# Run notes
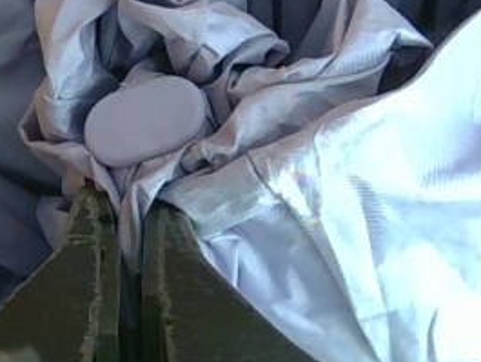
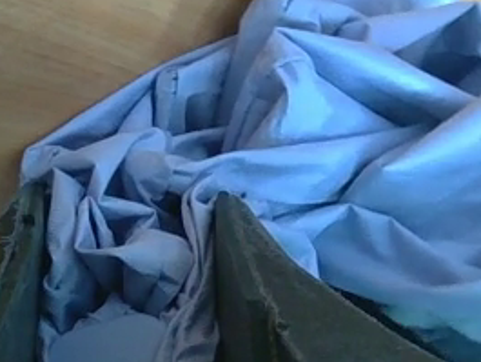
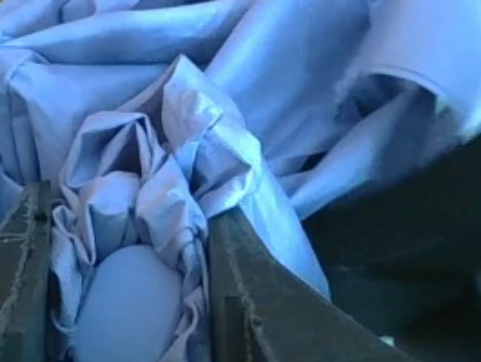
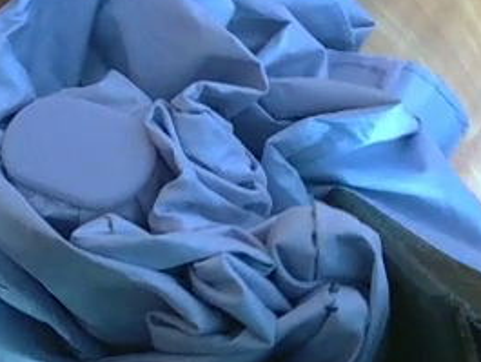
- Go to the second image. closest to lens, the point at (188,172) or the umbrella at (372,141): point at (188,172)
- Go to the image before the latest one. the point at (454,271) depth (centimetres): 18
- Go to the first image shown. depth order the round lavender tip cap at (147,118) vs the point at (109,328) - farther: round lavender tip cap at (147,118)
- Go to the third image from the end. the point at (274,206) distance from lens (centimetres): 17
